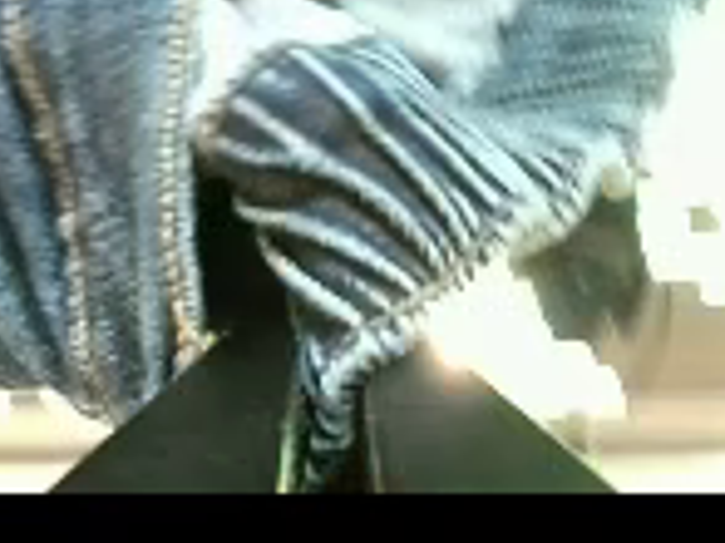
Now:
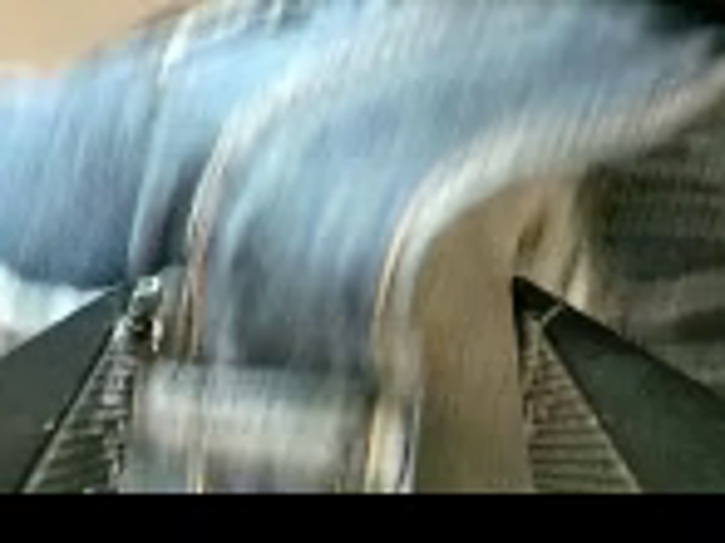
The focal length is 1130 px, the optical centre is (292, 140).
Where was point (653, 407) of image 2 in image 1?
on the gripper
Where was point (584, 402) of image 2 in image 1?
on the gripper
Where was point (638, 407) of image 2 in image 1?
on the gripper
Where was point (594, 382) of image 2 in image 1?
on the gripper
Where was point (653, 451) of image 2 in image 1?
on the gripper
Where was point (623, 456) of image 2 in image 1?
on the gripper
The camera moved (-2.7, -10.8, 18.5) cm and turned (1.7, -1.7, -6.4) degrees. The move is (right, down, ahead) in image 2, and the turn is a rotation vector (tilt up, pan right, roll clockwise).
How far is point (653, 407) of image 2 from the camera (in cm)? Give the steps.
In image 1: it moves with the camera, so can't triangulate
Depth: about 12.2 cm
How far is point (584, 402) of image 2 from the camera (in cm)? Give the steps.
In image 1: it moves with the camera, so can't triangulate
Depth: about 13.4 cm
